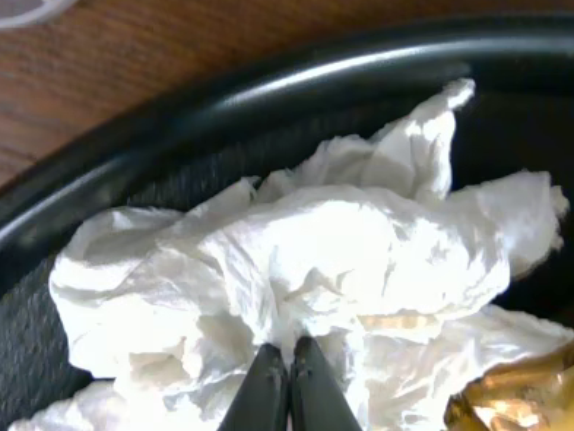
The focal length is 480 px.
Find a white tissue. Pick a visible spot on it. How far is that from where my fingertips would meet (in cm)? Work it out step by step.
Where the fingertips would meet: at (290, 363), depth ≈ 9.5 cm
White tissue: at (338, 254), depth ≈ 9.6 cm
Forward = object depth - fingertip depth = 9.6 - 9.5 = 0.1 cm
Right of the fingertips ≈ 1.0 cm
Down from the fingertips ≈ -2.2 cm
Straight-line distance = √(forward² + right² + down²) = √(0.1² + 1.0² + (-2.2)²) = 2.4 cm
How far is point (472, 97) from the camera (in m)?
0.111
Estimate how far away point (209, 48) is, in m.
0.105
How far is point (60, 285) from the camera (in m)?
0.099
